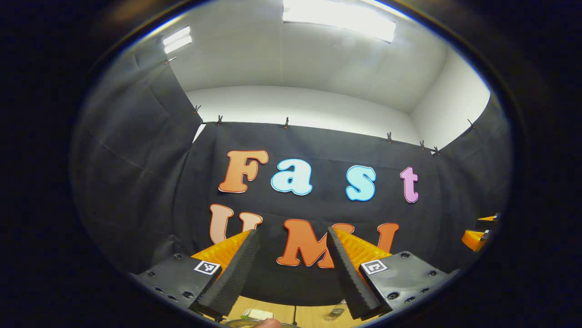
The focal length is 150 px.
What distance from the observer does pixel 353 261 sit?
73 mm

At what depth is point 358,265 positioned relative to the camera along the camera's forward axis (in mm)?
68

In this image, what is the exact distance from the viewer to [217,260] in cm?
7.3

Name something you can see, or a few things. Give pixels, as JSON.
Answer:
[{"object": "round metal pot", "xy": [240, 322]}, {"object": "small clear bottle", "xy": [335, 312]}]

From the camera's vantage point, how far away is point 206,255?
0.246 ft
